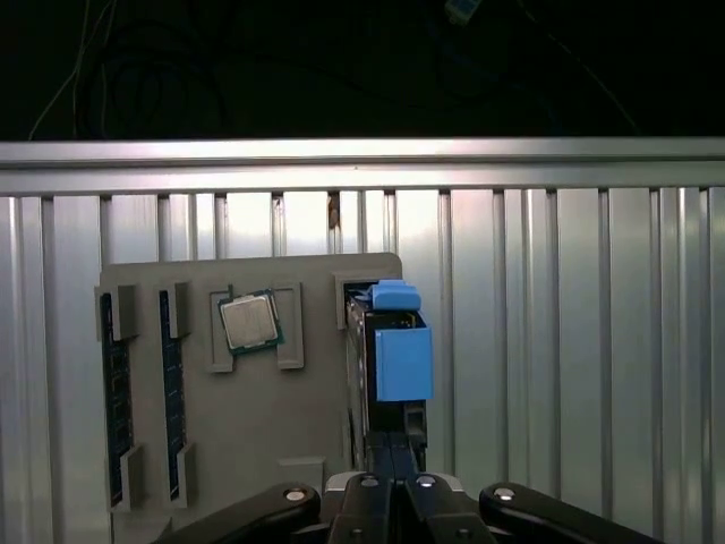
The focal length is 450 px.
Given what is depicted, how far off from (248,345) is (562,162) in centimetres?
25.8

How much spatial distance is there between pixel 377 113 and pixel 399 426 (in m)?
1.043

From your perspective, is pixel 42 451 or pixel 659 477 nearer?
pixel 42 451

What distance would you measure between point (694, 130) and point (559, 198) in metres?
1.132

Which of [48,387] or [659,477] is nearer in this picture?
[48,387]

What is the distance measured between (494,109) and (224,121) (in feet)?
2.190

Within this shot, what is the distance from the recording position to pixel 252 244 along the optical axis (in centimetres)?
31.5

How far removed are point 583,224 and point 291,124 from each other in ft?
2.956

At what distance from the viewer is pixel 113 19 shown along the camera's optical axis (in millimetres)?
1086

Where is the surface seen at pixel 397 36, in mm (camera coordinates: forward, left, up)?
(1098, -85, 596)

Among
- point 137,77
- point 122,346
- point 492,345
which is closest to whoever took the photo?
point 122,346

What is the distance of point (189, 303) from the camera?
0.302 m

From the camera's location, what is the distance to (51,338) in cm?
30.8

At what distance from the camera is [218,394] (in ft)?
1.013

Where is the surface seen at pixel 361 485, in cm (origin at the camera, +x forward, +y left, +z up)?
(10.8, 0.0, -5.0)

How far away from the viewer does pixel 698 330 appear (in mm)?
334

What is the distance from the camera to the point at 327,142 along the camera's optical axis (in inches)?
12.42

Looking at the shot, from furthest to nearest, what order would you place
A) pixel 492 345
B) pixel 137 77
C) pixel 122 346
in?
1. pixel 137 77
2. pixel 492 345
3. pixel 122 346

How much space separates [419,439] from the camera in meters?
0.163

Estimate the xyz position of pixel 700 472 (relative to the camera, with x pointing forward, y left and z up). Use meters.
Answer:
(0.337, -0.257, -0.147)

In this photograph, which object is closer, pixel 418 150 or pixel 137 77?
pixel 418 150

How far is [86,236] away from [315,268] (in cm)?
16.1

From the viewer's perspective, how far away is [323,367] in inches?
12.21
